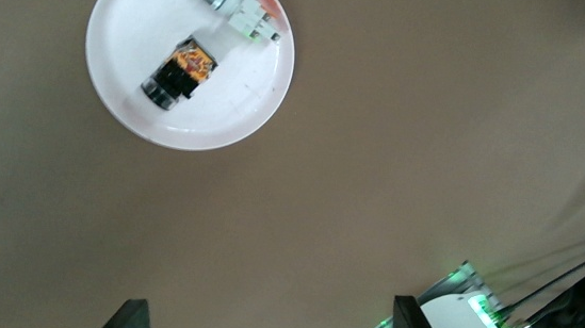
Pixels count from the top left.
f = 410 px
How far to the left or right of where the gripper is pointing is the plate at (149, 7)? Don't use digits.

twelve centimetres to the left

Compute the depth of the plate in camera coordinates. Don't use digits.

thirty-six centimetres

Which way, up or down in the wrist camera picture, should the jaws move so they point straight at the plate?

up

